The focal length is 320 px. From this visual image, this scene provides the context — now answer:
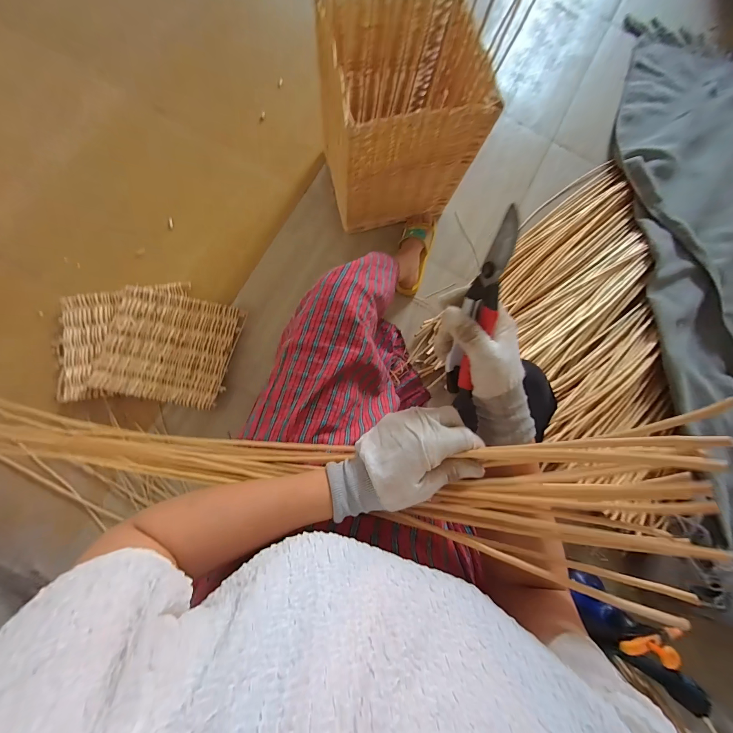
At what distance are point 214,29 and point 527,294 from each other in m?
1.274

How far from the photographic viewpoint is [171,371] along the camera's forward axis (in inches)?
31.77

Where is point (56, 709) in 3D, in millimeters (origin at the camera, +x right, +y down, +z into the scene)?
(-128, 141, 130)

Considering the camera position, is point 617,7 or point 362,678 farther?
point 617,7

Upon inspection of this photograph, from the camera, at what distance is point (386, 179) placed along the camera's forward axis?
749mm

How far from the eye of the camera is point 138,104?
93.1 cm

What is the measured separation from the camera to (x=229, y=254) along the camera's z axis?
3.024ft

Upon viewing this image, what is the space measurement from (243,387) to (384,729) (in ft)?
2.692

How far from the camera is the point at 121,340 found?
0.804 m

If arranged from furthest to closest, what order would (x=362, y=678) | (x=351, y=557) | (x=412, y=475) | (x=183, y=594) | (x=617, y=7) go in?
1. (x=617, y=7)
2. (x=412, y=475)
3. (x=351, y=557)
4. (x=183, y=594)
5. (x=362, y=678)

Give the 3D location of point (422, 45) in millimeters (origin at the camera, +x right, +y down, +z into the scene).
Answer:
(131, -748, 737)

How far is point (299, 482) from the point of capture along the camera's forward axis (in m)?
0.318

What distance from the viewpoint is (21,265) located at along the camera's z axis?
815 millimetres

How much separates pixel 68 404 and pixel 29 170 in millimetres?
655

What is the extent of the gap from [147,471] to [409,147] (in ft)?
2.628

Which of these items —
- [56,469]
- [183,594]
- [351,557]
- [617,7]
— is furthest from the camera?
[617,7]

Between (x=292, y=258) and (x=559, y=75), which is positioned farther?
(x=559, y=75)

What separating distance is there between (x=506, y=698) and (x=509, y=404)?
0.216 meters

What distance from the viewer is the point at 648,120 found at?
966mm

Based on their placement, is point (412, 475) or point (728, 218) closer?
point (412, 475)

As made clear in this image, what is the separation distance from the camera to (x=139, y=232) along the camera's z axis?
2.890 ft

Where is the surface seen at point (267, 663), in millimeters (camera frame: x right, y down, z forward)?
(-52, 154, 164)

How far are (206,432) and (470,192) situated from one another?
1.036m
